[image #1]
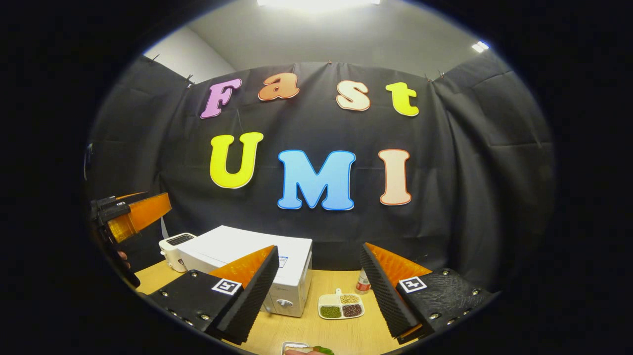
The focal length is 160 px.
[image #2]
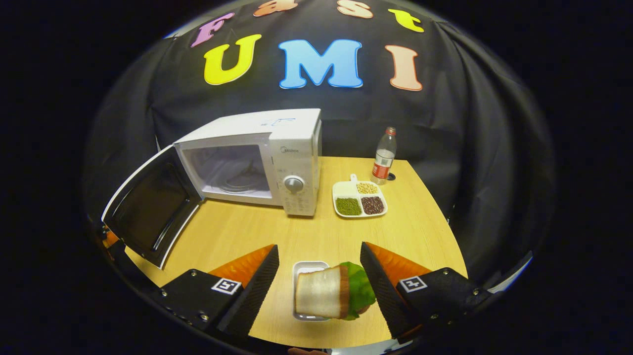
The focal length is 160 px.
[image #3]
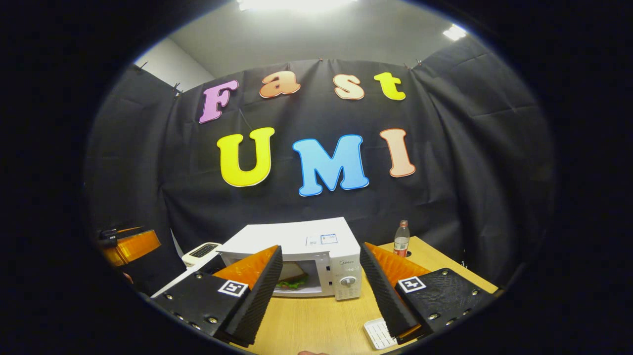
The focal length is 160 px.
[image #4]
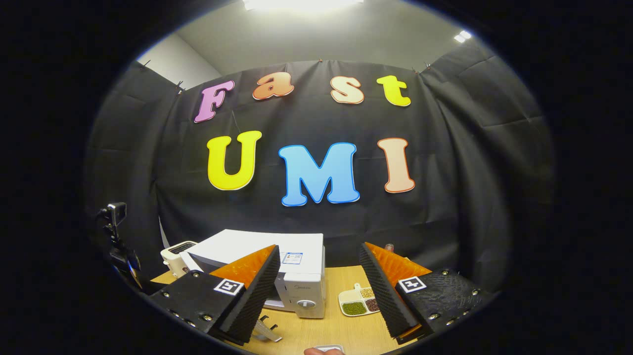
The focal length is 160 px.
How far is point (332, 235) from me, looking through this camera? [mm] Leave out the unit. 664
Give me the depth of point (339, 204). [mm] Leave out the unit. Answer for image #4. 676
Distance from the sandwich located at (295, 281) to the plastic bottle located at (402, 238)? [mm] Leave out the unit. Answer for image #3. 425
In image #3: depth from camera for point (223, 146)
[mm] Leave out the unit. 671
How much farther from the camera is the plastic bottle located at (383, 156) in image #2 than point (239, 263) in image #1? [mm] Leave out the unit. 355
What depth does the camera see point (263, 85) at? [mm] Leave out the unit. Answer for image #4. 666
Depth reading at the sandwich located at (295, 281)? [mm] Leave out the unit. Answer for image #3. 428
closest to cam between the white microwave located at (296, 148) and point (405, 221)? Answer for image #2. white microwave located at (296, 148)
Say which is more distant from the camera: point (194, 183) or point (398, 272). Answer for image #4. point (194, 183)
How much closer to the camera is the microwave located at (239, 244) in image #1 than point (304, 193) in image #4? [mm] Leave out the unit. 243
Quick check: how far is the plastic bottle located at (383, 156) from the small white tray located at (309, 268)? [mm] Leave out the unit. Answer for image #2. 407
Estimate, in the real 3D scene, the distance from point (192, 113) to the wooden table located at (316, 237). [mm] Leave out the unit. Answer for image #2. 838
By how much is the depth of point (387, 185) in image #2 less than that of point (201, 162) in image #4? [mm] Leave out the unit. 131
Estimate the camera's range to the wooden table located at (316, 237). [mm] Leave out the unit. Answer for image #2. 358
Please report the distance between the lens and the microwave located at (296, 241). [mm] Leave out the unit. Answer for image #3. 416
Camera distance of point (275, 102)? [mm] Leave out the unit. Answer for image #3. 702
